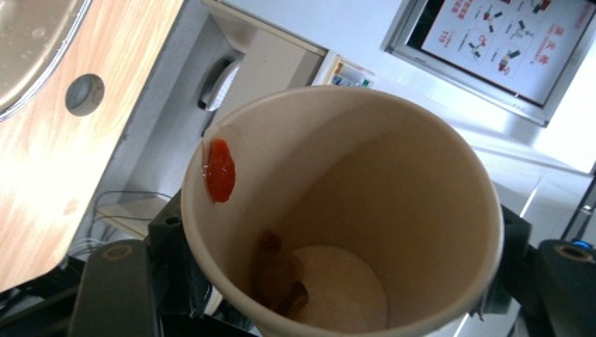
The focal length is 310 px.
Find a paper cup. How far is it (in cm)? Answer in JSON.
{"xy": [363, 181], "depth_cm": 12.0}
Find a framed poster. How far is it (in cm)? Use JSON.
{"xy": [505, 47], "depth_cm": 138.8}
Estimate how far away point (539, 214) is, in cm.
173.2
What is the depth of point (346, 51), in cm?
143.2
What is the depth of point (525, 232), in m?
0.069
